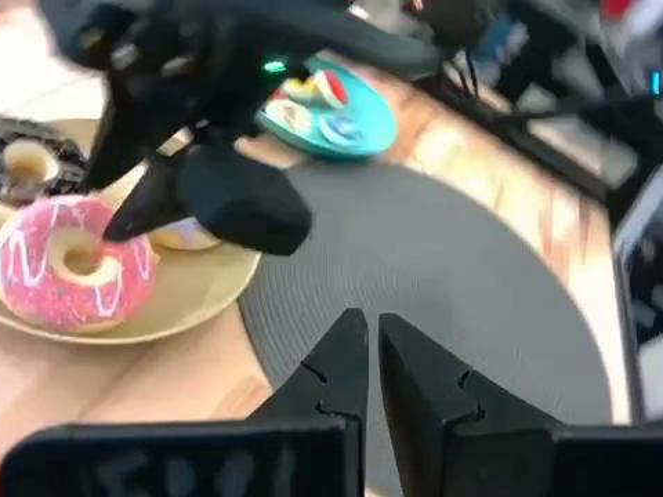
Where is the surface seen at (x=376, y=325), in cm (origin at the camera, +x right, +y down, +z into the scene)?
(1.0, 1.7, 9.7)

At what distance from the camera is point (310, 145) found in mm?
446

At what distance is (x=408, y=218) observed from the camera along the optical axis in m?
0.454

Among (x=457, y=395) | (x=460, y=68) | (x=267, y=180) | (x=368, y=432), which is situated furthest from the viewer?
(x=460, y=68)

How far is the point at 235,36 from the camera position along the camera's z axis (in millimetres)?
187

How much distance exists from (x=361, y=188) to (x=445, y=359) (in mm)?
382

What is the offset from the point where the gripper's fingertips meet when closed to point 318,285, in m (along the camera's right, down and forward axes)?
(-0.022, 0.009, 0.242)

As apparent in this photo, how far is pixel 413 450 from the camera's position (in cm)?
7.5

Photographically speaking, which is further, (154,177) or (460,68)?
(460,68)

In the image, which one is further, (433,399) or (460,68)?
(460,68)

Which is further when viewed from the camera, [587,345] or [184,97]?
[587,345]

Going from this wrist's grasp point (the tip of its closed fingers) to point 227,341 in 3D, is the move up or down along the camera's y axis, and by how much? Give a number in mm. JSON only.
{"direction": "down", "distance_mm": 41}

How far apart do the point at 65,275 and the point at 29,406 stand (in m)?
0.068

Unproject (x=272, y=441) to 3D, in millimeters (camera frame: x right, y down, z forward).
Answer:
(-5, 15, 35)

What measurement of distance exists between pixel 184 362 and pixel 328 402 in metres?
0.233

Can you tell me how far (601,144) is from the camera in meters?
0.728

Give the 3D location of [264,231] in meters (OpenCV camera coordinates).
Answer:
(-0.029, -0.007, 0.194)

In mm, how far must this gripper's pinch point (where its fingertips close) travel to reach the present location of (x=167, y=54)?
145

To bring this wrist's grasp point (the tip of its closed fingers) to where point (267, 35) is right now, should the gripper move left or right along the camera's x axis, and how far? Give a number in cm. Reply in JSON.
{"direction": "left", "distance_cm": 3.8}

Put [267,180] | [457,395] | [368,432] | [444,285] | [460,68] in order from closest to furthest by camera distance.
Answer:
[457,395] < [267,180] < [368,432] < [444,285] < [460,68]

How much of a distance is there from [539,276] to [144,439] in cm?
52.1

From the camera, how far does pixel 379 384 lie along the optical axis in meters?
0.095

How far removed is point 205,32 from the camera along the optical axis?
0.182 meters

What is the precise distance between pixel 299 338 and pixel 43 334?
152 millimetres

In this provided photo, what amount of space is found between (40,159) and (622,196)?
0.730 meters

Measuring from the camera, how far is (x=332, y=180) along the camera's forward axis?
44.0 cm

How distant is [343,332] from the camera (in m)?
0.092
